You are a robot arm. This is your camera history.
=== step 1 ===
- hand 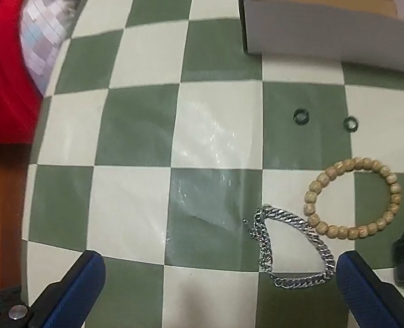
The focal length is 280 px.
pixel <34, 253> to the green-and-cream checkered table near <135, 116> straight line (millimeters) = 174
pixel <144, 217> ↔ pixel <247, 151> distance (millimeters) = 101
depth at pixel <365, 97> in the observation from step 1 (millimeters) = 217
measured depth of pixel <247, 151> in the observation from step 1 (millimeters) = 225
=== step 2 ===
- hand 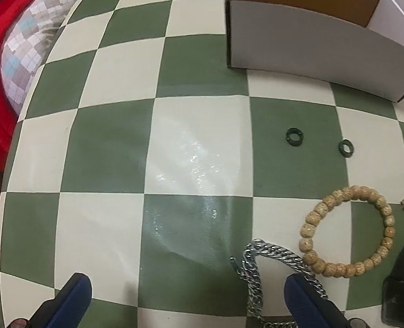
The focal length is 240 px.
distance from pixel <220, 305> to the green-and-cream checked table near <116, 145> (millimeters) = 139
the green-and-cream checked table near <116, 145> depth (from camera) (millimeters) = 175
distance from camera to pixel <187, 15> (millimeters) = 223
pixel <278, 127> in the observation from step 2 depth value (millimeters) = 170
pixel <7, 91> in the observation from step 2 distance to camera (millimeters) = 254
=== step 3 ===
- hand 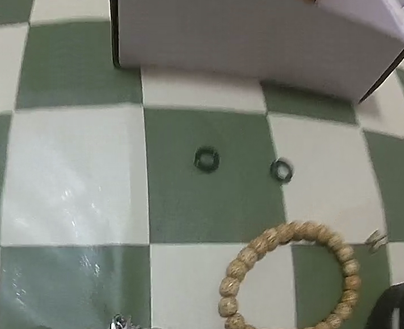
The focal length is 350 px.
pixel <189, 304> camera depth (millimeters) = 155
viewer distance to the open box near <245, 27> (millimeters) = 185
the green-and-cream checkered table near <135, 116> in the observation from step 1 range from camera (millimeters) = 252
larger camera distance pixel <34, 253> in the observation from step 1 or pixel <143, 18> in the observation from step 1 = pixel <143, 18> in the observation from step 1
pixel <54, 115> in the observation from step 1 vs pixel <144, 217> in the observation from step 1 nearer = pixel <144, 217> in the observation from step 1
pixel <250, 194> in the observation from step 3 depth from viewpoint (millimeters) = 188
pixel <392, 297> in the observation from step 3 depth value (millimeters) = 171
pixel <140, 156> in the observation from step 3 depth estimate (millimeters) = 183
